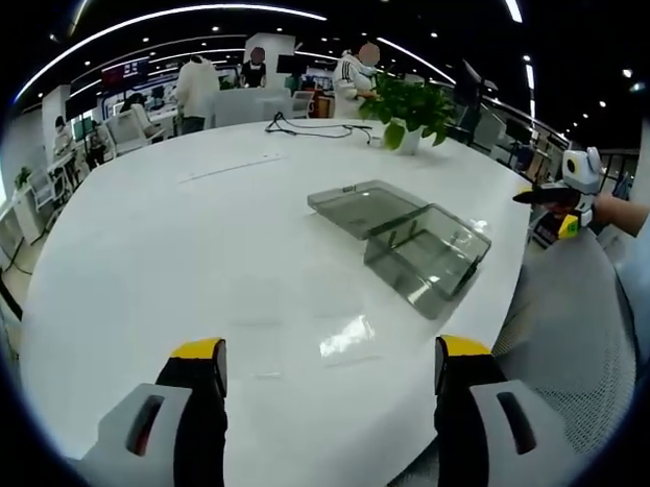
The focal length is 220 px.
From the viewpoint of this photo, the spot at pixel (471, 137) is 60 inches away.
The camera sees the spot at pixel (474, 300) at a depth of 9 inches.
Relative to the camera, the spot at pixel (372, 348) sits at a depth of 7 inches.
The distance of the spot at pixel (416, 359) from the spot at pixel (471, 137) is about 85 inches.
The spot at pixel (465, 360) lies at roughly 3 inches from the camera.
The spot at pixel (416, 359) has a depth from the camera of 7 inches.
